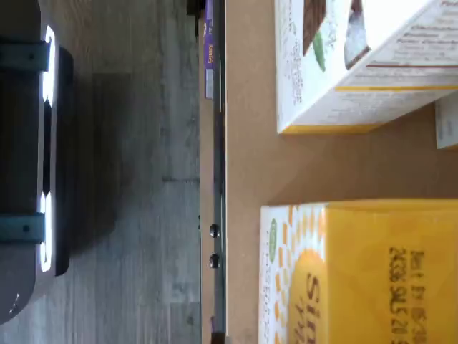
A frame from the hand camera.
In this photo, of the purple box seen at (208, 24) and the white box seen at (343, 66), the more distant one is the purple box.
